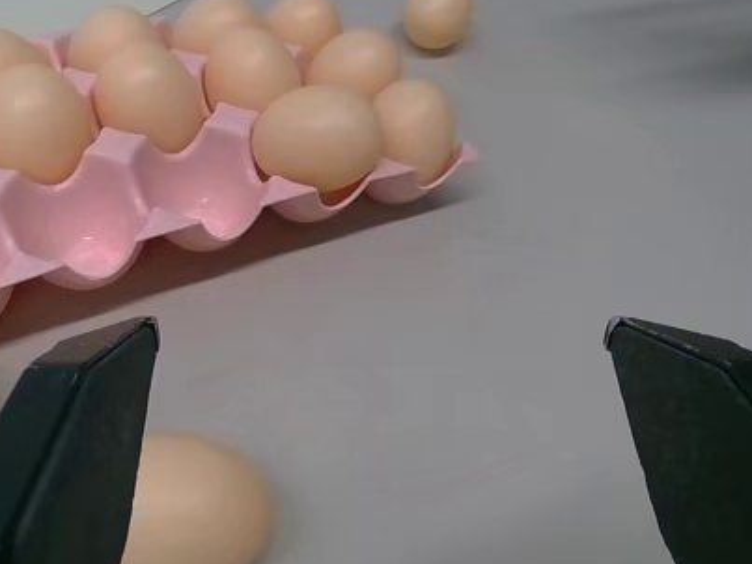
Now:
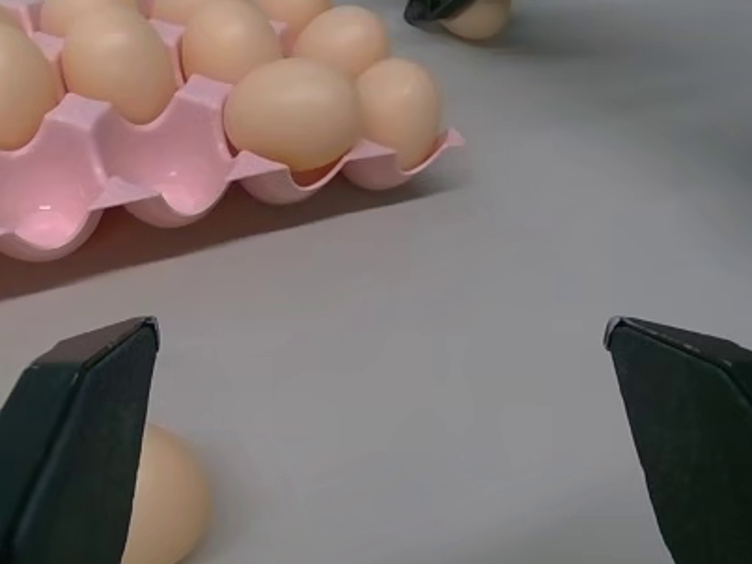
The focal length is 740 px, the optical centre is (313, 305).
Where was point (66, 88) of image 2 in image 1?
[100, 122]
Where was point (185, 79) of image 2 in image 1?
[211, 107]
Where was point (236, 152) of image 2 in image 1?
[265, 177]
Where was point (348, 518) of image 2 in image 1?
[393, 519]
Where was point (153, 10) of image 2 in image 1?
[174, 39]
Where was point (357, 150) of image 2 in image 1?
[379, 169]
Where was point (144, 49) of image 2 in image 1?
[172, 81]
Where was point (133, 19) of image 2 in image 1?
[158, 52]
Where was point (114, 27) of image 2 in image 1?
[143, 62]
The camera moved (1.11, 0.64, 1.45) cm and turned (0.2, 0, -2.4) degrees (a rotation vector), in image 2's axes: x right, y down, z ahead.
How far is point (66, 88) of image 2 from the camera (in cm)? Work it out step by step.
In image 1: (100, 122)
Lens distortion: small
With the camera's turn undone = (100, 122) rotated by (-0.2, 0, 2.4) degrees = (108, 116)
Shift in x = 108 - 66 = 42 px
Pixels from centre = 108 - 313 = -205 px
Depth = (focal length · move right - pixels from centre · move ahead) / shift = (740 · 1.11 - (-205) · 1.45) / 42 = (821.4 - (-297.25)) / 42 = 1118.65 / 42 = 26.6 cm
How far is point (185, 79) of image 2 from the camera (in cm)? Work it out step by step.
In image 1: (211, 107)
Lens distortion: small
With the camera's turn undone = (211, 107) rotated by (-0.2, 0, 2.4) degrees = (219, 106)
Shift in x = 219 - 185 = 34 px
Pixels from centre = 219 - 313 = -94 px
Depth = (focal length · move right - pixels from centre · move ahead) / shift = (740 · 1.11 - (-94) · 1.45) / 34 = (821.4 - (-136.3)) / 34 = 957.7 / 34 = 28.2 cm
